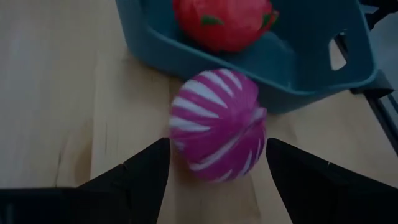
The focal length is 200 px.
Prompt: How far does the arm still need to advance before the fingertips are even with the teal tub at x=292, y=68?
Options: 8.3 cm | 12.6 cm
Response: 8.3 cm

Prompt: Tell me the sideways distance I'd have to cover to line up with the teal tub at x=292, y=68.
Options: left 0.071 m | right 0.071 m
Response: right 0.071 m

